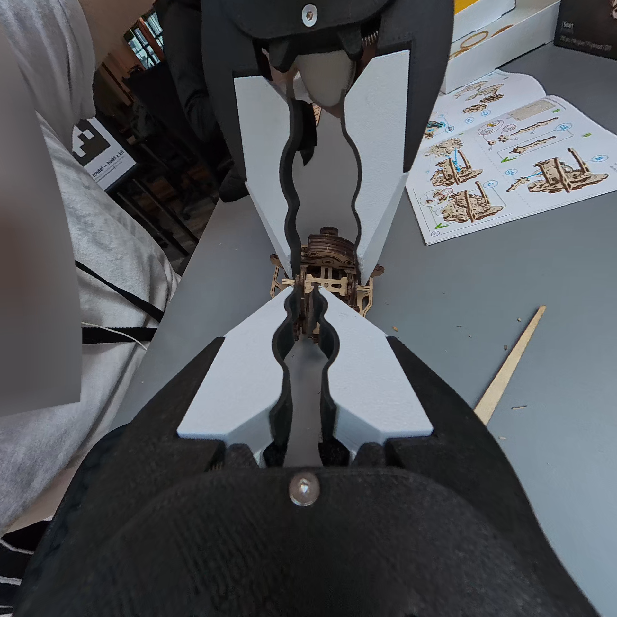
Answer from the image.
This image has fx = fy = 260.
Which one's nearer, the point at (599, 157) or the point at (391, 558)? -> The point at (391, 558).
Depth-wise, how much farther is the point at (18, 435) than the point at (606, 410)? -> Approximately 7.8 cm.
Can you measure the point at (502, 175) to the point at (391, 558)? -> Approximately 27.2 cm.
